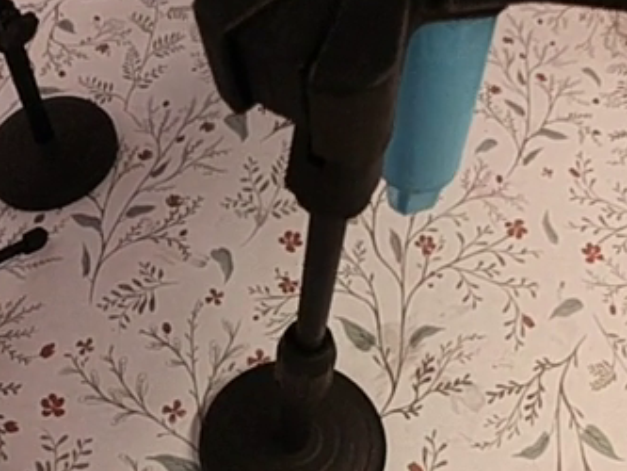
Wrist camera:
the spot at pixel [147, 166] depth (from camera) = 486mm
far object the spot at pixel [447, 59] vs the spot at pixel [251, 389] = the spot at pixel [251, 389]
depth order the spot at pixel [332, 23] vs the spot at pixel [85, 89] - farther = the spot at pixel [85, 89]
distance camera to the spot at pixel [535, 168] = 502mm
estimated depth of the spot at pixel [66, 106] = 498mm
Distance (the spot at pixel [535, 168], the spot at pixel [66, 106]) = 389mm
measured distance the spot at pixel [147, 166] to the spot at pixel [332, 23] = 394mm
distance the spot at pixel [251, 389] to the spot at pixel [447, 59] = 265mm
